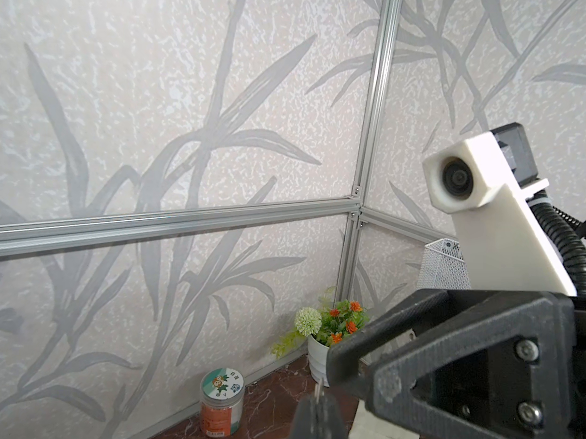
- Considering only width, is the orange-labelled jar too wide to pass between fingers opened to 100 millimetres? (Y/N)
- N.
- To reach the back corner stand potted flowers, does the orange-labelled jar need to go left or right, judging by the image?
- Right.
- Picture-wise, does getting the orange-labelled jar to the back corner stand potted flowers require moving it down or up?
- Up.
